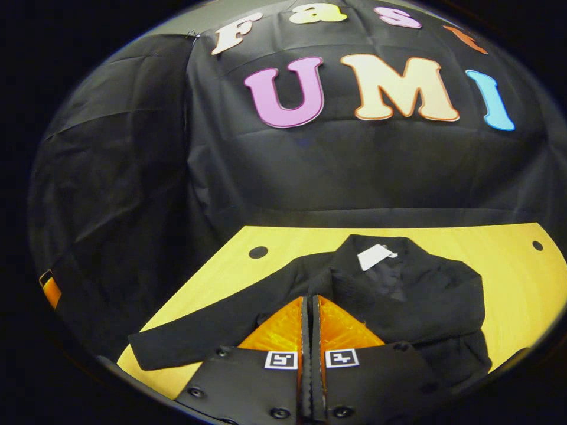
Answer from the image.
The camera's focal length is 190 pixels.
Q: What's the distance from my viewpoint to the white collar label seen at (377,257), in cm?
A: roughly 38.3cm
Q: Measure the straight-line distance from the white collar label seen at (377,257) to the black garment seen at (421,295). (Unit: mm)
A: roughly 153mm
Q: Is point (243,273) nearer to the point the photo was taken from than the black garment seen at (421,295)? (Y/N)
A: N
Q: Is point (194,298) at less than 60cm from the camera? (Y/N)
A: Y
